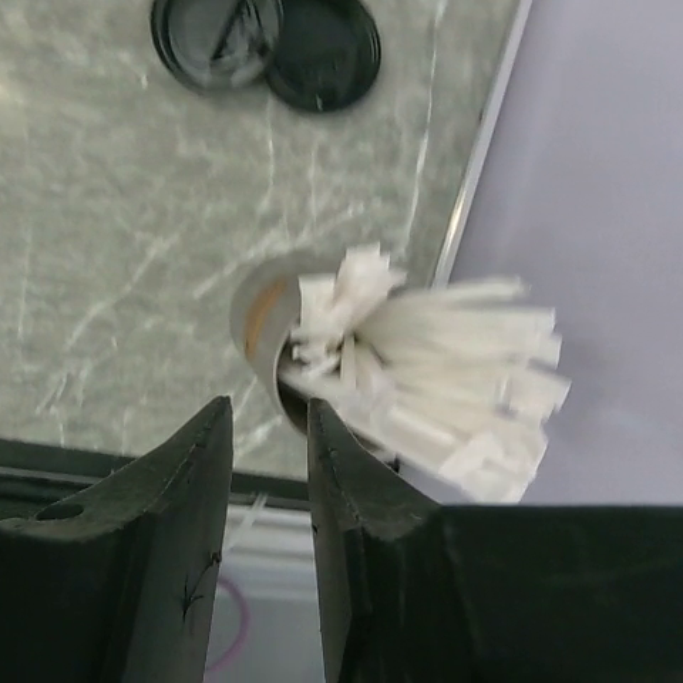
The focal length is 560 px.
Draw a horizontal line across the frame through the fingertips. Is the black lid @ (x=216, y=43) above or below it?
The black lid @ (x=216, y=43) appears above the fingertips in the frame.
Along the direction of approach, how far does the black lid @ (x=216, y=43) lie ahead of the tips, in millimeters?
Still 318 mm.
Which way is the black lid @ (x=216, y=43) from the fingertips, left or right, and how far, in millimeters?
Looks like 47 mm to the left.
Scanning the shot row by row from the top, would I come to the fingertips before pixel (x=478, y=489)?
Yes.
